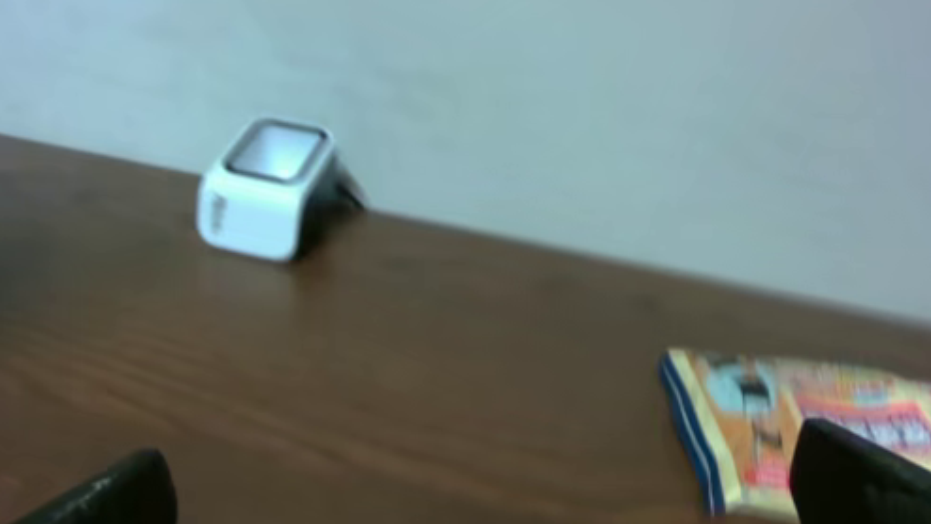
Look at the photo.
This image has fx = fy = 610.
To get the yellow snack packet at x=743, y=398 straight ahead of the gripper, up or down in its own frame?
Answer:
down
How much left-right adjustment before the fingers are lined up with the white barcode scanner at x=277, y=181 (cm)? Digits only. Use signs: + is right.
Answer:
-15.3
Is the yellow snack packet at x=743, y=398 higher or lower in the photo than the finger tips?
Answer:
higher
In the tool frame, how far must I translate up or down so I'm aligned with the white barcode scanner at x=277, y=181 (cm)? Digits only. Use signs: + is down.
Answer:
7.3
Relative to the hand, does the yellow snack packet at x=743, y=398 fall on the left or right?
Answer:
right
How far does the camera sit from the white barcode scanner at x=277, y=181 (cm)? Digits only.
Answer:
49.4
